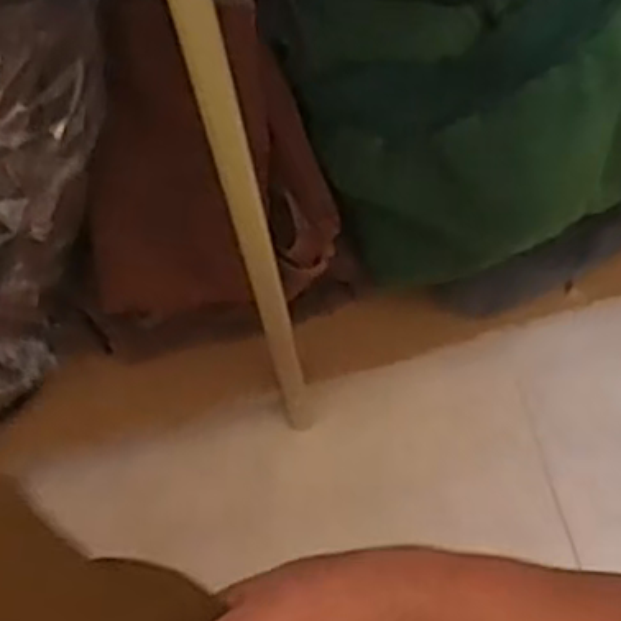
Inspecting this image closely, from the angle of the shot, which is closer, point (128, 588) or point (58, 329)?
point (128, 588)

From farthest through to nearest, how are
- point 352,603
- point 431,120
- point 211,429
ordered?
point 211,429
point 431,120
point 352,603

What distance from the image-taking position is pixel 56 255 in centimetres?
84.1

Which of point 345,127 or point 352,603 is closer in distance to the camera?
point 352,603

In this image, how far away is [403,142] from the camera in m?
0.82

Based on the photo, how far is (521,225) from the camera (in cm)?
84.0

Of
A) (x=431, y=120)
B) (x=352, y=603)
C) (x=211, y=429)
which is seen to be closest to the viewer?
(x=352, y=603)

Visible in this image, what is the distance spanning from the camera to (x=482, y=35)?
0.83 meters

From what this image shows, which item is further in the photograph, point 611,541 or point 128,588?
point 611,541

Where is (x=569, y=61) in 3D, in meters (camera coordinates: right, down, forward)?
(0.197, -0.187, 0.807)

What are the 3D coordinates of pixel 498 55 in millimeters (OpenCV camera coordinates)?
(145, -194, 818)

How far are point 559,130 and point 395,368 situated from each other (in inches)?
10.00

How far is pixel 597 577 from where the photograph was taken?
1.181 ft

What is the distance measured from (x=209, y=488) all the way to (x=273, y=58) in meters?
0.38

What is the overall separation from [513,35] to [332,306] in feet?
0.86

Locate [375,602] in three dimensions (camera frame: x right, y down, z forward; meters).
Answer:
(0.024, 0.107, 0.369)

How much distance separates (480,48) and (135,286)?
0.33 meters

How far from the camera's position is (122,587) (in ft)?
1.26

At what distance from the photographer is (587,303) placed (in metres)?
0.92

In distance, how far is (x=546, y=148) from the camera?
0.82 metres

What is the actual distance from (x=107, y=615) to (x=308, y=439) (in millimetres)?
571

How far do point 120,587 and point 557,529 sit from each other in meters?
0.58

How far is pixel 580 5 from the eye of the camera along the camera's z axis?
2.749ft
